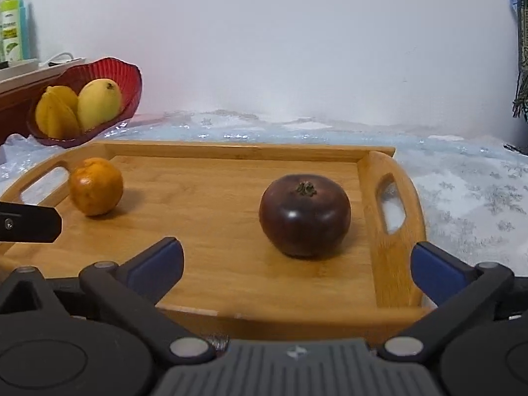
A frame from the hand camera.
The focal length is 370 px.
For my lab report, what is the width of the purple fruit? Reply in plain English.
The real-world width of the purple fruit is close to 6.4 cm.
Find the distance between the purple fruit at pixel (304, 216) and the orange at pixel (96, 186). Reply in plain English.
A straight line from the purple fruit to the orange would be 17.8 cm long.
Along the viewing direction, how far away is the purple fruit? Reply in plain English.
The purple fruit appears at a camera distance of 23.7 cm.
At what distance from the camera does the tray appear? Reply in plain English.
Seen from the camera, the tray lies at a depth of 28.0 cm.
